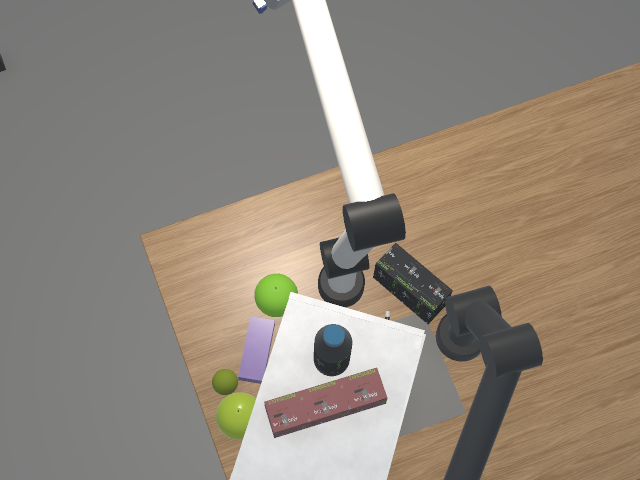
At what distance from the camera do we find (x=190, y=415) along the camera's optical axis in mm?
2711

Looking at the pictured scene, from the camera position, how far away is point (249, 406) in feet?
6.188

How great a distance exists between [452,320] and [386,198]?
1.457ft

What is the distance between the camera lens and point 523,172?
214.6cm

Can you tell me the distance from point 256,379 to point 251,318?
11.6 cm

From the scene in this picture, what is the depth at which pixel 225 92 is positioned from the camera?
305.7 centimetres

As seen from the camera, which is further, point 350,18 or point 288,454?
point 350,18

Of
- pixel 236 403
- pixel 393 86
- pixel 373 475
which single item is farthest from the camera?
pixel 393 86

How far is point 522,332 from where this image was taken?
1675 millimetres

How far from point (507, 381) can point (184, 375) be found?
1.250 meters

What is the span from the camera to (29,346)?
2.770 metres

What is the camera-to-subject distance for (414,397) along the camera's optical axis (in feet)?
6.467

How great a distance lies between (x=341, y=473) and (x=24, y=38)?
1989 millimetres

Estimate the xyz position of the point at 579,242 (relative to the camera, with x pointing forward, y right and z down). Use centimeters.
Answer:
(209.2, 50.4, 0.5)

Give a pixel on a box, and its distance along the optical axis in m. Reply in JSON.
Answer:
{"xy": [325, 402], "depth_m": 1.591}

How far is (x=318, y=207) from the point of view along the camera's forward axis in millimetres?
2109

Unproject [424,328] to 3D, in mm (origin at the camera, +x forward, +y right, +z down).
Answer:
(2021, 196, 166)

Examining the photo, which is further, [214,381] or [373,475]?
[214,381]
